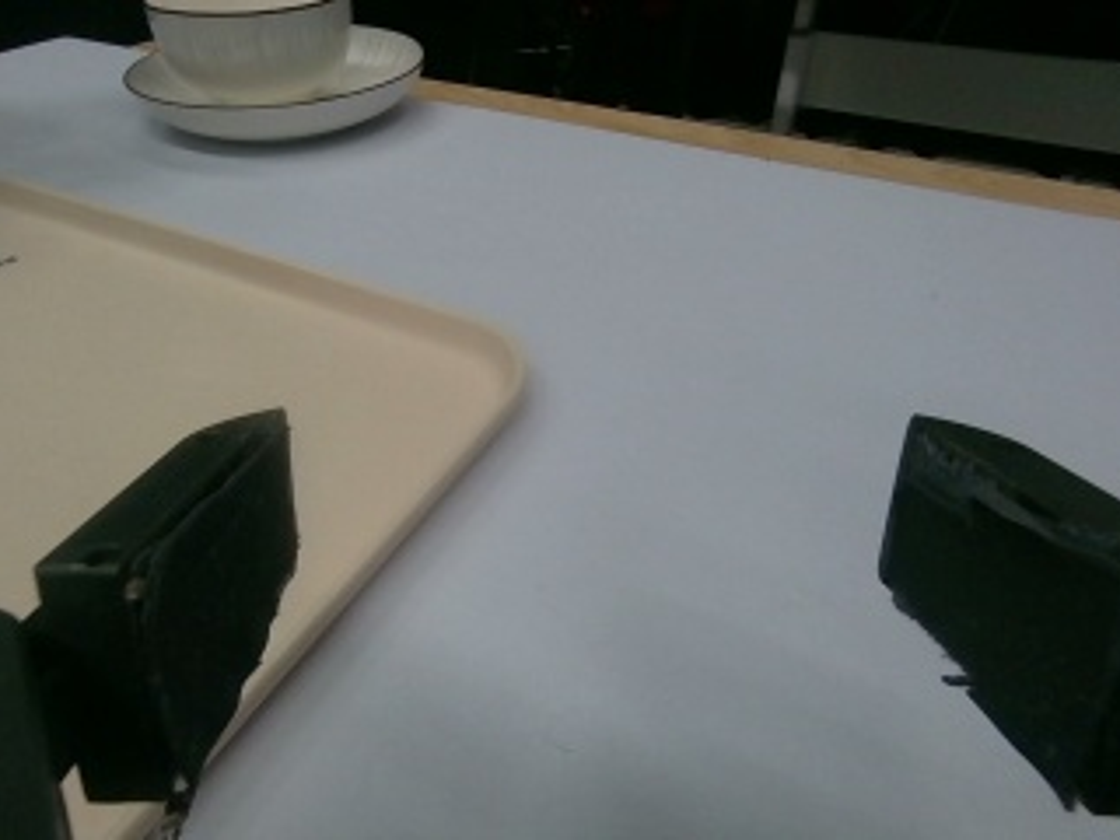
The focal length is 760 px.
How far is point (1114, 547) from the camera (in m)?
0.063
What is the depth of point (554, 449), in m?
0.241
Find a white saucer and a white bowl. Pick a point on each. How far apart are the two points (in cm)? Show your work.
White saucer: at (376, 75), depth ≈ 46.1 cm
White bowl: at (253, 50), depth ≈ 40.4 cm
Difference in the image plane ≈ 5.6 cm
Depth difference = 46.1 − 40.4 = 5.7 cm
Total distance = √(difference in the image plane² + depth difference²) = √(5.6² + 5.7²) = 8.0 cm
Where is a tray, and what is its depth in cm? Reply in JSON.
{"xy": [22, 334], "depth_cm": 29.1}
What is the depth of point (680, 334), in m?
0.289
